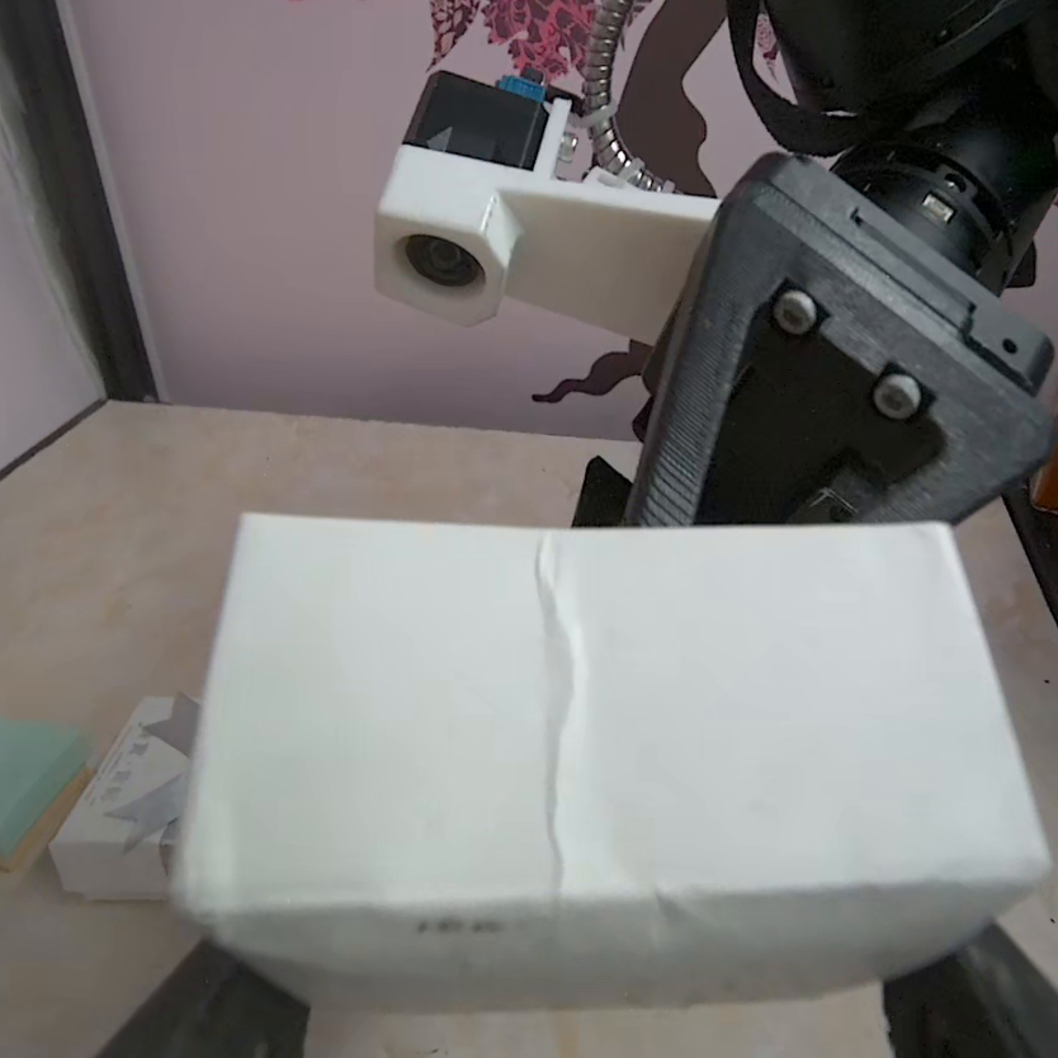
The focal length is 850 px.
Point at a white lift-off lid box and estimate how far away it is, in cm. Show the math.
Pixel: (580, 765)
Edges: (196, 760), (1024, 772)
Apparent size = sqrt((1024 - 196)^2 + (772 - 760)^2) = 828 px
Physical size ≈ 6.6 cm
Depth = focal length * physical size / apparent size = 850 * 6.6 / 828 = 6.8 cm
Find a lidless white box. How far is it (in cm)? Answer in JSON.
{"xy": [114, 839], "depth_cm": 32.7}
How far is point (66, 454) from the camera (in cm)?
65.9
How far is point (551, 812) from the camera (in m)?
0.07
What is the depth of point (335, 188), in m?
0.69
